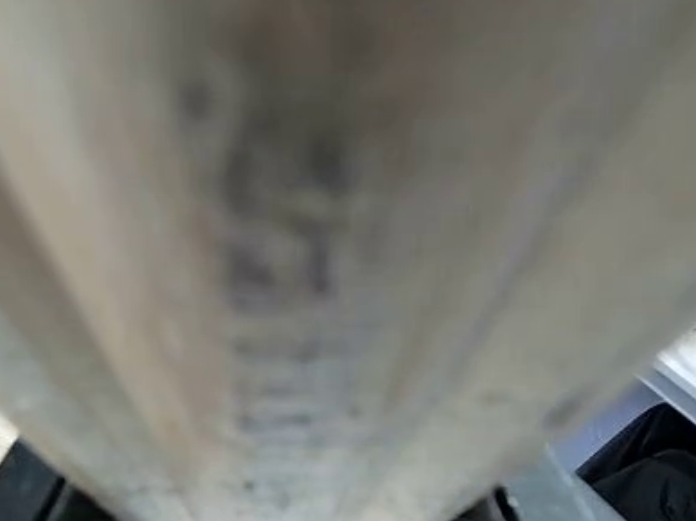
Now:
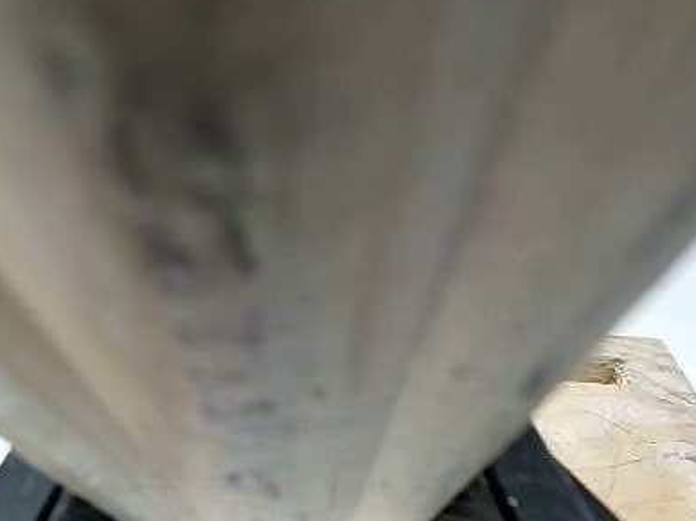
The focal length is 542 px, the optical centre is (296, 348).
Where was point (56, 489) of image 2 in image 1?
on the gripper
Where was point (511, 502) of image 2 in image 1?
on the gripper
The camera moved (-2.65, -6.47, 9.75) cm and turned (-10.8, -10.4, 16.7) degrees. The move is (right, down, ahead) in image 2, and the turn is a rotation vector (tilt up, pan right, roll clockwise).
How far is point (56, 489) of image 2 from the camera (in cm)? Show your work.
Match in image 1: it moves with the camera, so can't triangulate
Depth ≈ 6.3 cm
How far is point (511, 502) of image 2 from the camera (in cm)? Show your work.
Match in image 1: it moves with the camera, so can't triangulate
Depth ≈ 6.0 cm
